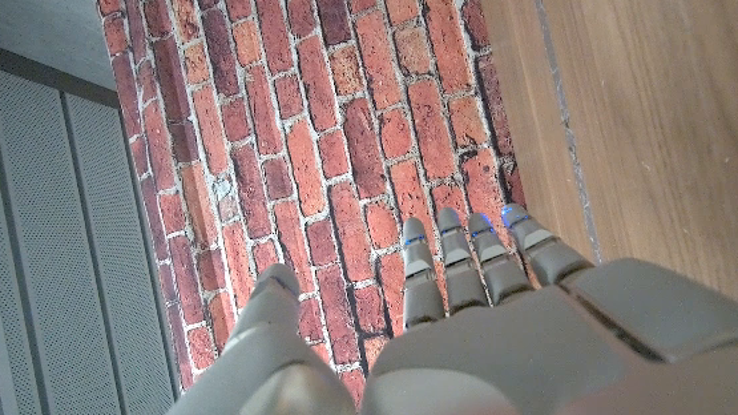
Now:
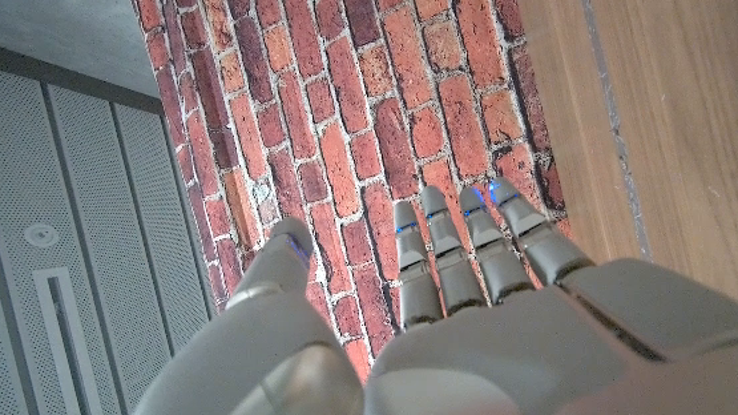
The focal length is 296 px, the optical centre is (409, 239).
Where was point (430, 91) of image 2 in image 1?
[399, 93]
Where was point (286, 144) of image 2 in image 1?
[251, 139]
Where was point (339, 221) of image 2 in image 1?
[304, 220]
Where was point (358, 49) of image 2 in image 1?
[329, 48]
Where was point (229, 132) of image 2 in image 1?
[190, 124]
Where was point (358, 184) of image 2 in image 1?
[325, 182]
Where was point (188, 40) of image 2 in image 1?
[150, 28]
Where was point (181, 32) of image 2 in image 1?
[143, 19]
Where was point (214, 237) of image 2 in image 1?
[167, 234]
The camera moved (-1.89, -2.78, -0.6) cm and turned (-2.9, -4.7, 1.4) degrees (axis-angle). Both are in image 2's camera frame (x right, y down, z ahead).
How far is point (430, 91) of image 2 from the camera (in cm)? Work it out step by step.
Same point in image 1: (399, 93)
Lens distortion: small, but non-square pixels can throw off triangulation
Depth by eye ≈ 56.4 cm
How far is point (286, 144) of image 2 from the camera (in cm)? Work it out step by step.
Same point in image 1: (251, 139)
Lens distortion: small, but non-square pixels can throw off triangulation
Depth by eye ≈ 65.7 cm
